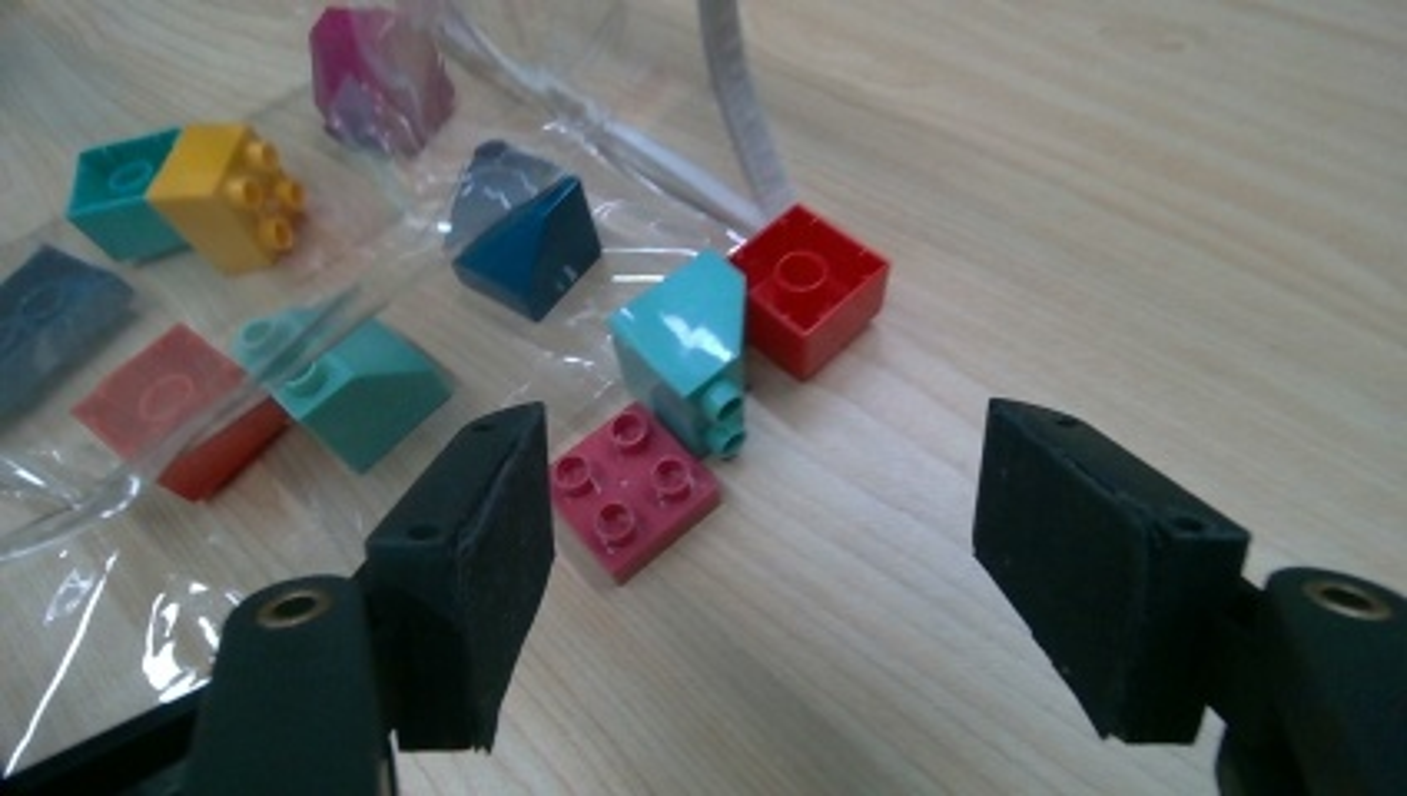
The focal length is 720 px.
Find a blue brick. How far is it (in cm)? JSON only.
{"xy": [114, 217], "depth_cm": 21.2}
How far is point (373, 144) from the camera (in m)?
0.24
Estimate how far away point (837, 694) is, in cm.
14.8
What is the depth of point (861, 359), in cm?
18.9
